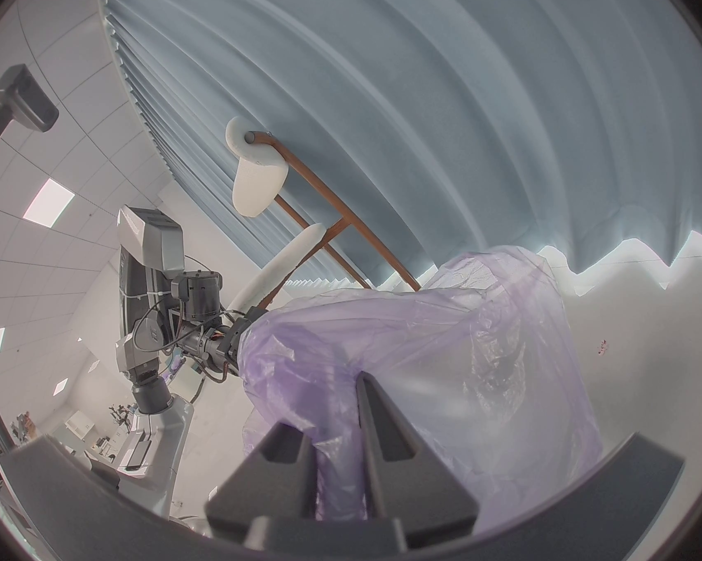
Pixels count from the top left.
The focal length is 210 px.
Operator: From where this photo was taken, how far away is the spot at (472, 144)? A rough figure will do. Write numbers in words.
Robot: Thirty-six centimetres.
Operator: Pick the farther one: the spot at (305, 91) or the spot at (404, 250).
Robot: The spot at (404, 250).
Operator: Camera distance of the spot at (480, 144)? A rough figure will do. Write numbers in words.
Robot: Thirty-six centimetres.
